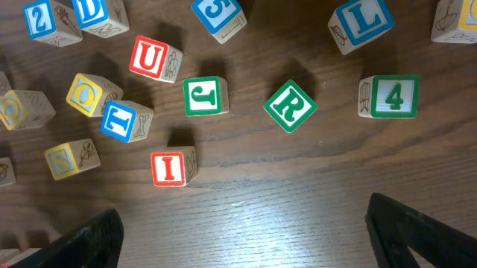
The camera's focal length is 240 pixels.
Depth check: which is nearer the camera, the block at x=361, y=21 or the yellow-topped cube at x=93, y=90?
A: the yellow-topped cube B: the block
B: the block
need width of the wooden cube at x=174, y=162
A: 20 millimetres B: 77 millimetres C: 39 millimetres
C: 39 millimetres
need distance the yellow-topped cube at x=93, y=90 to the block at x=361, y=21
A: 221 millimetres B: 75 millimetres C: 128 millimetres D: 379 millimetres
A: 221 millimetres
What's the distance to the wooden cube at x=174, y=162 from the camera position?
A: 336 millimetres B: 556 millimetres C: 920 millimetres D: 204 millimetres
D: 204 millimetres
